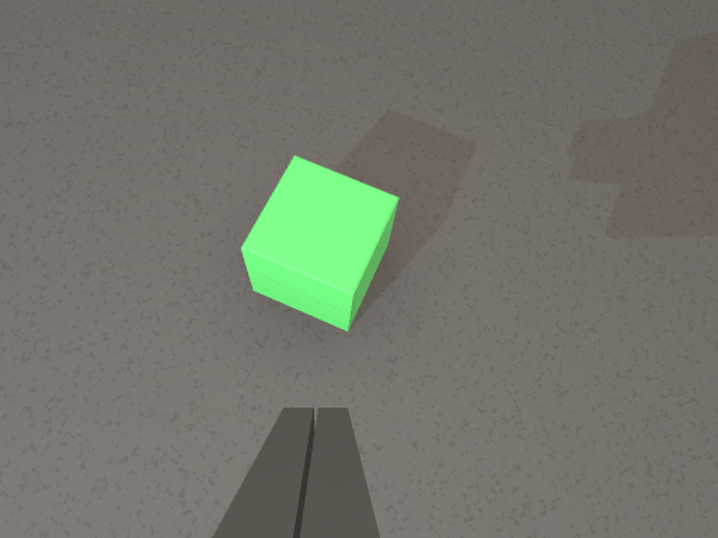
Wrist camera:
Taking depth into account, what's the distance between the block at (319, 241) and the point at (387, 202), in cm?
=> 3.2 cm
Taking depth into account, what's the distance between the point at (21, 311) and the point at (664, 339), in cm?
=> 28.2 cm
Taking depth into account, what's the distance between the point at (429, 458) and the point at (160, 48), in cm?
=> 24.8 cm
Taking depth into account, what's the distance between the point at (450, 387) and the point at (52, 299), in cm?
=> 17.6 cm
Would the block at (319, 241) be more than 10 cm from the camera in this shot? True or false?
=> true
camera to the point at (664, 339) distance pls
I need it in cm.
=> 26.3 cm
Is the point at (429, 458) farther from the camera than the point at (160, 48), or is it the other way around?
=> the point at (160, 48)
Work out how far the point at (21, 311) is from the camera's viewpoint. I need it in cm.
=> 25.0 cm
